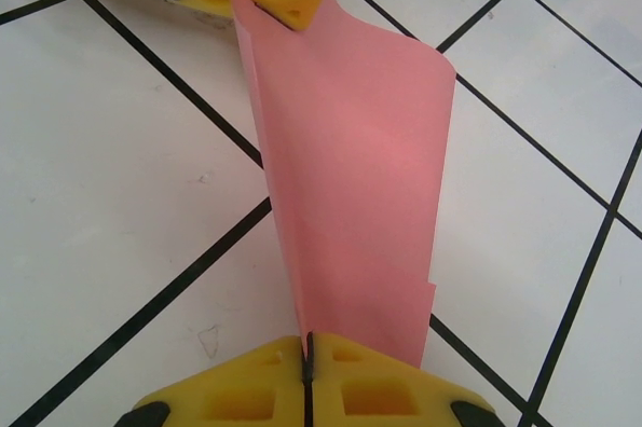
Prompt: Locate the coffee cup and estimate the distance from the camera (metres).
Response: not in view

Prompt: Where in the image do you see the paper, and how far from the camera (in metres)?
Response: column 365, row 177, 0.138 m

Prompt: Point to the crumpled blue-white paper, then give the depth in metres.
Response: no crumpled blue-white paper in this image

